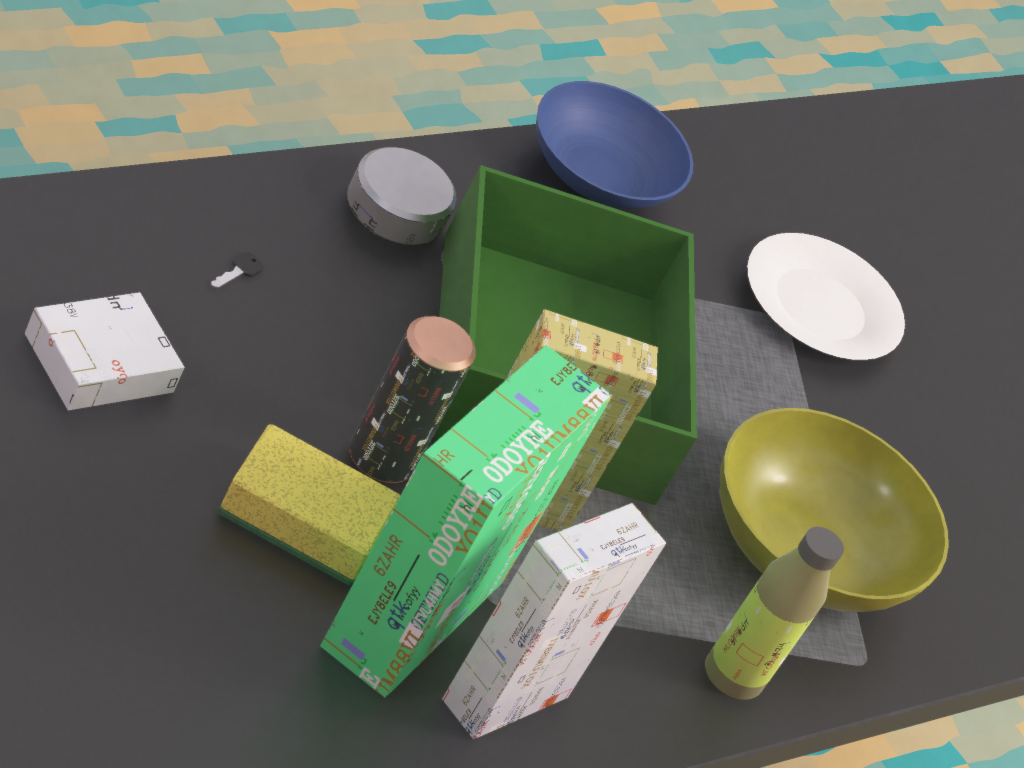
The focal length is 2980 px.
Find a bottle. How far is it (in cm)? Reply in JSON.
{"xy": [774, 616], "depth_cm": 214.6}
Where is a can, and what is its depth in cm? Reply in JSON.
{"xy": [412, 399], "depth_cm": 215.7}
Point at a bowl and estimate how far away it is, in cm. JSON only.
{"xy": [612, 145], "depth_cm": 260.2}
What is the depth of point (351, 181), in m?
2.42
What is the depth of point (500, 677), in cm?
204.3
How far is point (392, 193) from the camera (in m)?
2.40
